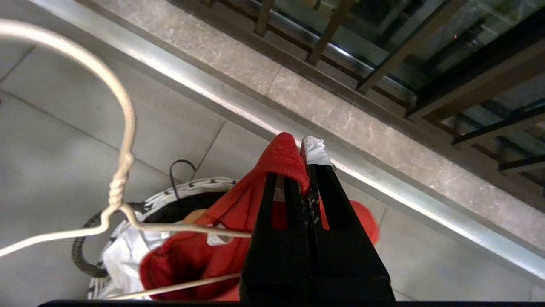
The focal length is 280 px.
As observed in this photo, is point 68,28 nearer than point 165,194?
No

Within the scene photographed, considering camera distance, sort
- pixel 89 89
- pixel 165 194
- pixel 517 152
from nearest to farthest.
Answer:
pixel 165 194, pixel 517 152, pixel 89 89

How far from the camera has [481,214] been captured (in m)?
0.682

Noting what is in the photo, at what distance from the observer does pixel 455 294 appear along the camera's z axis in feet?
3.005

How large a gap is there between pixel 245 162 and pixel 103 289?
511 millimetres

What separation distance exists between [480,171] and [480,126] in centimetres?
11.1

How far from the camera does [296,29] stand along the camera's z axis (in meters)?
0.642

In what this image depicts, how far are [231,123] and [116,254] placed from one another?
1.780 ft

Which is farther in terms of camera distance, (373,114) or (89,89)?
(89,89)

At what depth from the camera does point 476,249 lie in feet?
3.068

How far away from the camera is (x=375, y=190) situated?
0.882m

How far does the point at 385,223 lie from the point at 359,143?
0.406 m

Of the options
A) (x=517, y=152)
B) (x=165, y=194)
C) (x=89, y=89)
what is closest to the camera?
(x=165, y=194)

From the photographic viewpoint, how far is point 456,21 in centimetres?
48.0

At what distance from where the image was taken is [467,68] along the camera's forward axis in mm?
517

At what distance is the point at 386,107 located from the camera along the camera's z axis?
0.633 metres

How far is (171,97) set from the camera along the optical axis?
877 mm

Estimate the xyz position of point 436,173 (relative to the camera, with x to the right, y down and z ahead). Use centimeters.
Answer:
(40.0, 4.9, 67.9)

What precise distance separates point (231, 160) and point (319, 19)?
1.556 feet

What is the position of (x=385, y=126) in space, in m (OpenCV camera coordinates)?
(0.274, -0.068, 0.681)

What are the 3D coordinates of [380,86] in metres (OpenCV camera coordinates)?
(0.247, -0.160, 0.649)

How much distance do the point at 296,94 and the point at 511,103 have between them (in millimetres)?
452

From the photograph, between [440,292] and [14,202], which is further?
[440,292]
